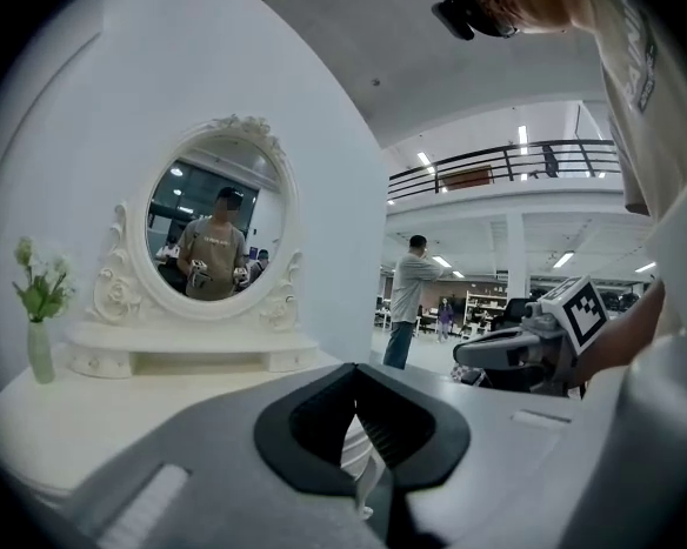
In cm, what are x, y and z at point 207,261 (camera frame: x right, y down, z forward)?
(-44.4, -4.3, 50.7)

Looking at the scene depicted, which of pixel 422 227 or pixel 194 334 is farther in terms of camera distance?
pixel 422 227

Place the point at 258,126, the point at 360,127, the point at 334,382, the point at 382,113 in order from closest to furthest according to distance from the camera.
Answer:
the point at 334,382 → the point at 258,126 → the point at 360,127 → the point at 382,113

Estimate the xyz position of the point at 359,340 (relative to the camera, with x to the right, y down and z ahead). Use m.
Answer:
(0.093, 0.397, 1.023)

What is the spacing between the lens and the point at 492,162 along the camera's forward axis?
2373 millimetres

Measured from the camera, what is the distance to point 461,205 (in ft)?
8.520

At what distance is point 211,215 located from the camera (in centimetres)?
50.8

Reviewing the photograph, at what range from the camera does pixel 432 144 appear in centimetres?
323.7

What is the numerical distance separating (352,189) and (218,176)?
67.3cm

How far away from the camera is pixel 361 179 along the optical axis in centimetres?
101.0

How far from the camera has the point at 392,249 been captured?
409.4cm

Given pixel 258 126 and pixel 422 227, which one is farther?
pixel 422 227

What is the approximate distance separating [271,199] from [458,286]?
223.96 inches

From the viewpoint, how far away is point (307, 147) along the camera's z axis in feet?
2.340

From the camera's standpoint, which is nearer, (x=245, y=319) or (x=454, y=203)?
(x=245, y=319)

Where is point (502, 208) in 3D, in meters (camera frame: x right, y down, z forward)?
(2.433, -1.040, 2.047)

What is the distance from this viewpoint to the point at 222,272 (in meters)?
0.541

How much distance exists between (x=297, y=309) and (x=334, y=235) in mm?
400

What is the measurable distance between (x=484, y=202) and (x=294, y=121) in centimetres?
304.2

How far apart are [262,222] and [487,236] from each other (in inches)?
164.96

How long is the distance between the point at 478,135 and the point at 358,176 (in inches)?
152.38

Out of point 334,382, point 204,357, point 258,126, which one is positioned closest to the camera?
point 334,382

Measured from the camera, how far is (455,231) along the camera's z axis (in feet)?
10.510
